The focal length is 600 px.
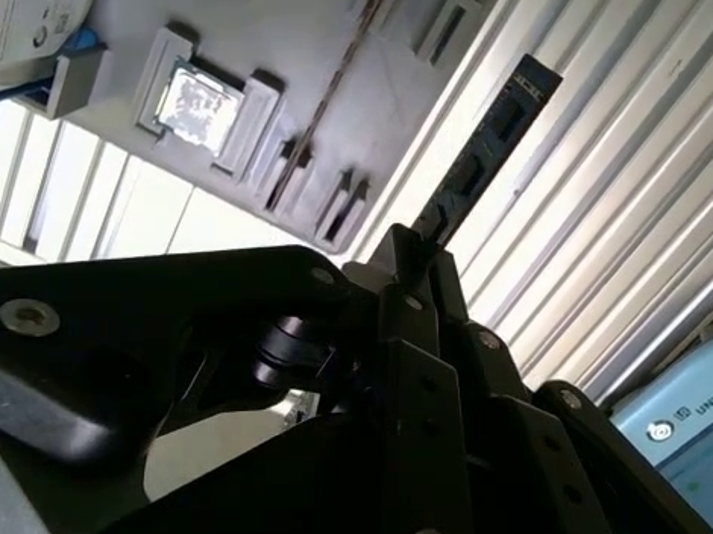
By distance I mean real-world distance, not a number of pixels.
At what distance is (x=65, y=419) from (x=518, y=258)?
320 millimetres

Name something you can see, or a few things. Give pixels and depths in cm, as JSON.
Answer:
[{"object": "grey fixture", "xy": [267, 0], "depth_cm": 29.8}, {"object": "ram", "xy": [487, 153], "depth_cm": 13.6}, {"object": "slatted table", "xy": [692, 153], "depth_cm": 32.3}]

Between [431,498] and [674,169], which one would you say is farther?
[674,169]

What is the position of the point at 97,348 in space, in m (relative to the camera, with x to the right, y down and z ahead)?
(-0.031, 0.010, 0.074)

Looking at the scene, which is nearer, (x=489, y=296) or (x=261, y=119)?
(x=261, y=119)

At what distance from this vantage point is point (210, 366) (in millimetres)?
97

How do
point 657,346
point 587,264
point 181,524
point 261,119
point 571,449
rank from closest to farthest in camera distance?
point 181,524, point 571,449, point 261,119, point 587,264, point 657,346

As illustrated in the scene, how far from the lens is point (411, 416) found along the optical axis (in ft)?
0.27

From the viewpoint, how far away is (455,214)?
0.14 m

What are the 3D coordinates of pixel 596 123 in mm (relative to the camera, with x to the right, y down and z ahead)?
(130, -77, 319)

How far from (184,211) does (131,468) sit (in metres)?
0.30

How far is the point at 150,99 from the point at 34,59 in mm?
54

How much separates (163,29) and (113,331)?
259 millimetres

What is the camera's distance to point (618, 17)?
296 mm

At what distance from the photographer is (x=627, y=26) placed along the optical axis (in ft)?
0.97

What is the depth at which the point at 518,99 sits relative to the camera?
0.13 meters

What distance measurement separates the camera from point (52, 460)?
0.07 meters

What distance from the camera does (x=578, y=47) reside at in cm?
30.3
